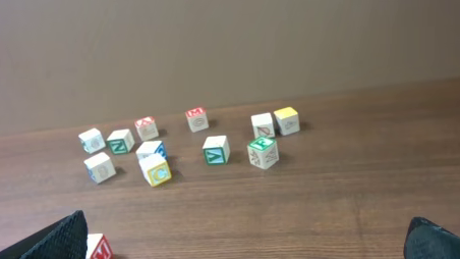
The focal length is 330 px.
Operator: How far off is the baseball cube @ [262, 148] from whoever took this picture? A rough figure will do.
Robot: 43 cm
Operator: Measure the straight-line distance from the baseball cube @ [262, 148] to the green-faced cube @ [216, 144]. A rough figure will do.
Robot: 7 cm
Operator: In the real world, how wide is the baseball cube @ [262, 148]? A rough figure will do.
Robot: 4 cm
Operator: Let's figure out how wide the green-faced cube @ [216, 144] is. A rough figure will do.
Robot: 4 cm
